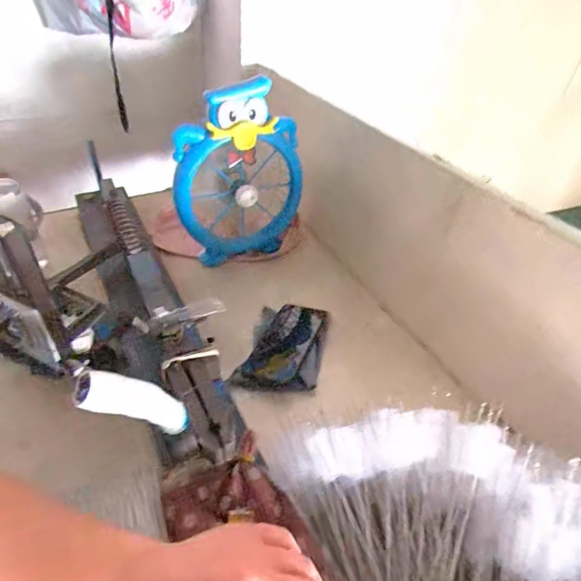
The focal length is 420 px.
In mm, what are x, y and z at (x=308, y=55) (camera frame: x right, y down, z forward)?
(50, -658, 1165)

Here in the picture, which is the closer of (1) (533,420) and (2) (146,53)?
(1) (533,420)

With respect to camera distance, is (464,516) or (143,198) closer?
(464,516)

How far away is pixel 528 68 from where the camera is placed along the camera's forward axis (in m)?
1.63

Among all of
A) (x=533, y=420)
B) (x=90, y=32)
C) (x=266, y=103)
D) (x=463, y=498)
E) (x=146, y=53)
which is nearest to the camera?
(x=463, y=498)

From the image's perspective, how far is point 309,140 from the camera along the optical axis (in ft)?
2.42

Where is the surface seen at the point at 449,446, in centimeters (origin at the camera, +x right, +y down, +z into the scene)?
(14.2, 13.8, 38.3)

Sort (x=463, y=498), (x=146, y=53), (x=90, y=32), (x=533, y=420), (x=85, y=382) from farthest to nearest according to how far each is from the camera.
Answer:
(x=146, y=53), (x=90, y=32), (x=533, y=420), (x=463, y=498), (x=85, y=382)

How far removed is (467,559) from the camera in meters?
0.37

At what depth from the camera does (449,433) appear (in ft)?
1.27

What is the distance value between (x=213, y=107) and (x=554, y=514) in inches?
25.41

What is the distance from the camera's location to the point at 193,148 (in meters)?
0.66

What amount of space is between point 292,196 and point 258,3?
1.468 feet

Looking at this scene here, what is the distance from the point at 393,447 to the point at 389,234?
0.34 metres

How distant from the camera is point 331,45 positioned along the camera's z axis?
3.926ft

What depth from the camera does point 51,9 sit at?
36.86 inches

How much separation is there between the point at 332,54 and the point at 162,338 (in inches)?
43.22

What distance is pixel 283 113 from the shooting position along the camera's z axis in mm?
681

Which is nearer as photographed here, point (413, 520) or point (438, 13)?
point (413, 520)

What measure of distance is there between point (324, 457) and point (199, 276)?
49.1 centimetres

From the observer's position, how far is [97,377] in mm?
286

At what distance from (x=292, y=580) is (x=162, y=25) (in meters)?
1.07

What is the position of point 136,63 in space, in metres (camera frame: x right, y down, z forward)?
(-0.407, -0.602, 1.097)
